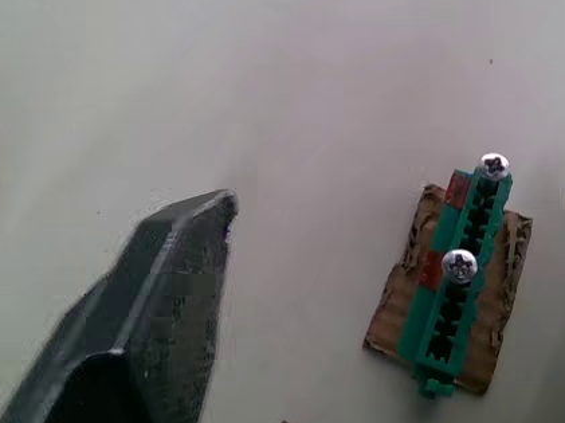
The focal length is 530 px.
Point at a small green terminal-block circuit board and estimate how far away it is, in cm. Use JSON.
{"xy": [440, 318], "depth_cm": 10.5}
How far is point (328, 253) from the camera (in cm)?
11.8
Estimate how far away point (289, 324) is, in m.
0.111
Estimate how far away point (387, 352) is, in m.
0.109
